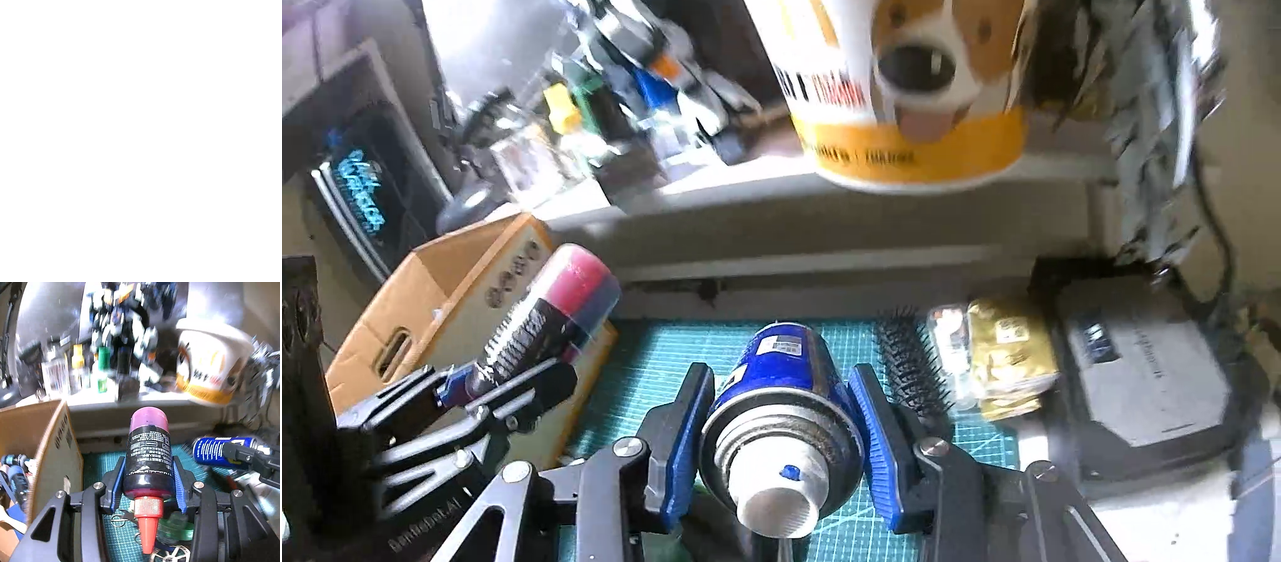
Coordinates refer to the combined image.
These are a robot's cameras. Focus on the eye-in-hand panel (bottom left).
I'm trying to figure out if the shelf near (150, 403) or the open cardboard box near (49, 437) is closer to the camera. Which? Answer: The open cardboard box.
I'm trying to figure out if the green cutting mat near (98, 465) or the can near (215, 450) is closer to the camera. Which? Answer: The can.
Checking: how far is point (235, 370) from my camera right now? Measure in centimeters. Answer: 17.6 cm.
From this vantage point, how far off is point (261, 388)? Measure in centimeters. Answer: 19.6 cm.
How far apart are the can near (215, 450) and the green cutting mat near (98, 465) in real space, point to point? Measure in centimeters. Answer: 23.3 cm.
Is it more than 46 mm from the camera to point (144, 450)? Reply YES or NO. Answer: YES.
